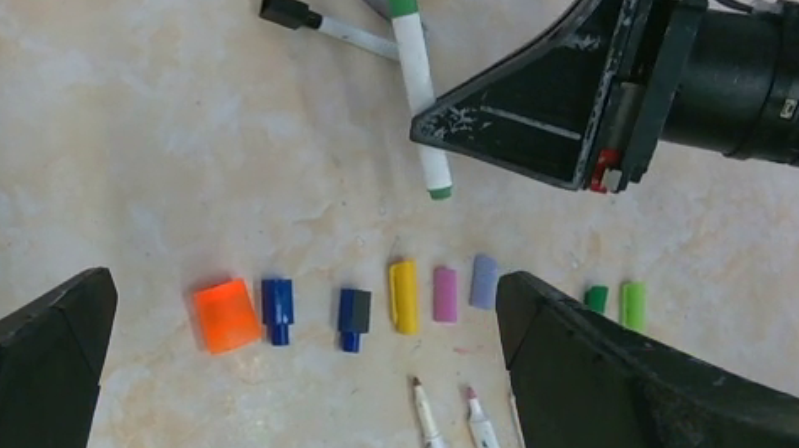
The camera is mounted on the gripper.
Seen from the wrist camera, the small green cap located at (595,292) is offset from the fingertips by 19.0 cm right.
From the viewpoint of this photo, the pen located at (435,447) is 36.2 cm away.
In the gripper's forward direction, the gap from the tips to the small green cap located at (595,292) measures 15.5 cm.
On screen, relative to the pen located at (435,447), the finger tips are higher.
